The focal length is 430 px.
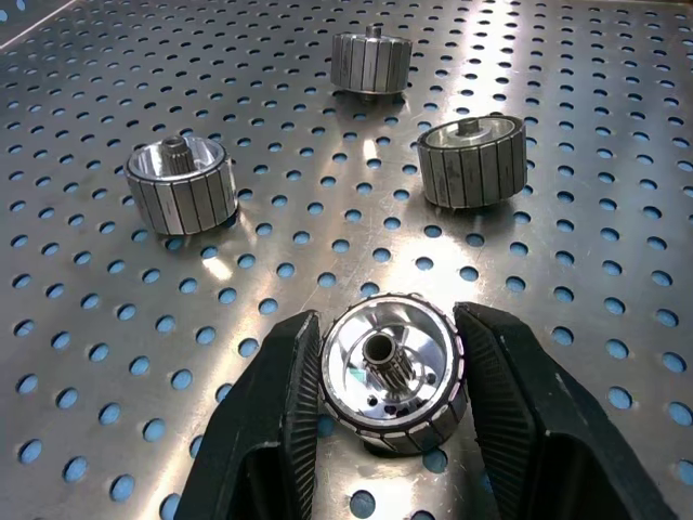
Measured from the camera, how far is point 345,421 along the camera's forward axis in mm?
94

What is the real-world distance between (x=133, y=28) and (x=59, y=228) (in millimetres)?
193

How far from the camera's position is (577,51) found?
0.244 metres

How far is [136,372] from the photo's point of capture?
0.130 meters

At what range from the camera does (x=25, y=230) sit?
17.1 cm

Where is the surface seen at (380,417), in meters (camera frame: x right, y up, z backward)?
(0.008, -0.034, -0.092)

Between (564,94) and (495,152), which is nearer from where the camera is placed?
(495,152)

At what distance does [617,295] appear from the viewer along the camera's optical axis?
13.6cm

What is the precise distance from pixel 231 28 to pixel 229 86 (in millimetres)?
74

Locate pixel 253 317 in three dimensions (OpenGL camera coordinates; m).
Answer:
(-0.030, -0.018, -0.139)

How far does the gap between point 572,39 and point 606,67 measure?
3.6cm

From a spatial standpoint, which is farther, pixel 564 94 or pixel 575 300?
pixel 564 94

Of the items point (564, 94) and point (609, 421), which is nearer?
point (609, 421)

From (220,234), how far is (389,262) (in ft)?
0.216

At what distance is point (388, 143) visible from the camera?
198 mm

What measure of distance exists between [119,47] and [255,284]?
8.94 inches

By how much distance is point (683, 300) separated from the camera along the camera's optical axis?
0.132m

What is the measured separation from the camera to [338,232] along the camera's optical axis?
162mm

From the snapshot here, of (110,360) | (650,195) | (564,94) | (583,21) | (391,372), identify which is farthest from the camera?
(583,21)

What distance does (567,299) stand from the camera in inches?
5.46

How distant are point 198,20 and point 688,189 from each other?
1.002 ft

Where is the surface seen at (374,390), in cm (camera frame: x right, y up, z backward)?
(0.7, -2.9, -9.6)

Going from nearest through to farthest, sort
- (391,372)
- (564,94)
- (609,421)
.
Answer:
(609,421)
(391,372)
(564,94)
